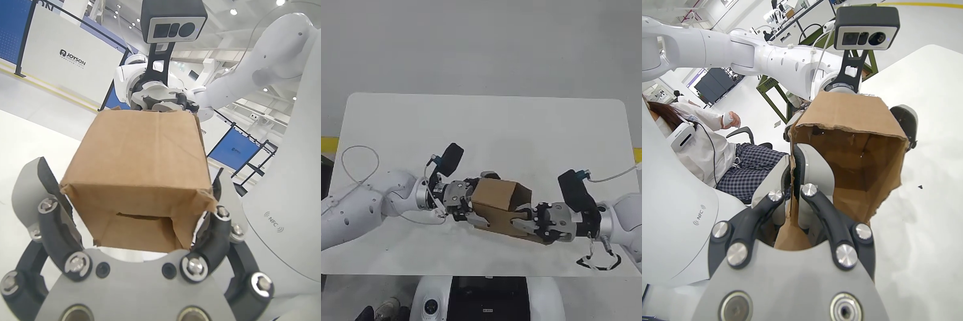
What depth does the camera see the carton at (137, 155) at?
Roughly 8.2 centimeters.
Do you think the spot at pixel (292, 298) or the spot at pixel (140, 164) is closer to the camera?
The spot at pixel (140, 164).
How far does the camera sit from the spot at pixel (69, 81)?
Roughly 240.6 centimeters.
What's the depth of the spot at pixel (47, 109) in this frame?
Roughly 180.9 centimeters.
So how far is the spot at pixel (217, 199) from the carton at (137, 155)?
Roughly 5.6 centimeters.
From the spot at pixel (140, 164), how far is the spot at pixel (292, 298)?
Roughly 40.2 centimeters.
